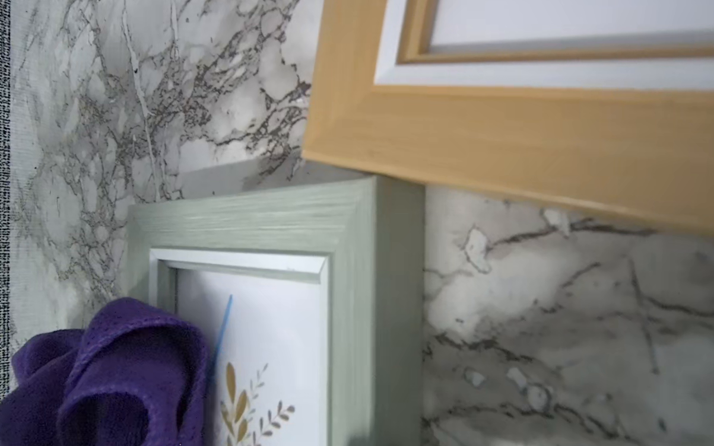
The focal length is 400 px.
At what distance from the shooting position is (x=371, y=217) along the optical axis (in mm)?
84

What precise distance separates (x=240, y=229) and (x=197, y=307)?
4.9 cm

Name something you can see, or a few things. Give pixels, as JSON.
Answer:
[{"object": "cloth", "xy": [116, 422]}]

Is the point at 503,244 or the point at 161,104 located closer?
the point at 503,244

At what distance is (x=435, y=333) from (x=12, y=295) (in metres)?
0.494

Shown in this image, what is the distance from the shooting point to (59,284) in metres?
0.306

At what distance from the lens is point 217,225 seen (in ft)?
0.438

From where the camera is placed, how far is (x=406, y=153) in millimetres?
82

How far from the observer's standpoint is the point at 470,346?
3.38 inches

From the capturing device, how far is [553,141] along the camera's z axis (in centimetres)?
6.4

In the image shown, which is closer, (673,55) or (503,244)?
(673,55)

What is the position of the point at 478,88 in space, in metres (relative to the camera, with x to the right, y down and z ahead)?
(0.022, -0.022, 0.073)

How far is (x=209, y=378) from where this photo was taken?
0.148 metres

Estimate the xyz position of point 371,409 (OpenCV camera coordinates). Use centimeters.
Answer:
(0.3, 3.7, 8.1)

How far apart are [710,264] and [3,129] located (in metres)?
0.644

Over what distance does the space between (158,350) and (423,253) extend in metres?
0.114

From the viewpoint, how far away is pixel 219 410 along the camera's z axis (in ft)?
0.466

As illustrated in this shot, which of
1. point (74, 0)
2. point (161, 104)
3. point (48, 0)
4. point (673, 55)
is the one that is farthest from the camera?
point (48, 0)
